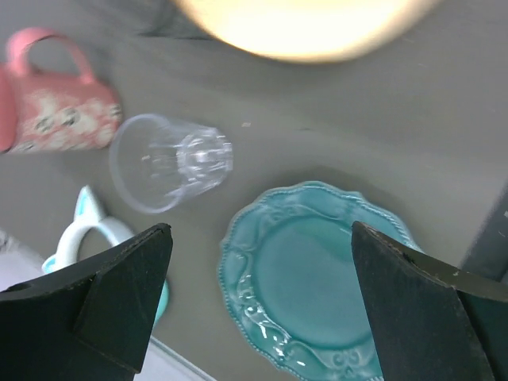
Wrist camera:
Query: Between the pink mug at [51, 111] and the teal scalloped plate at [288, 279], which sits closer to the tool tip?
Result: The teal scalloped plate, it's closer.
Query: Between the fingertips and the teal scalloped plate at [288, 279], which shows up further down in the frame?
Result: The teal scalloped plate at [288, 279] is further down in the frame.
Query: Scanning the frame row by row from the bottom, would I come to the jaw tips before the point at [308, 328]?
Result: No.
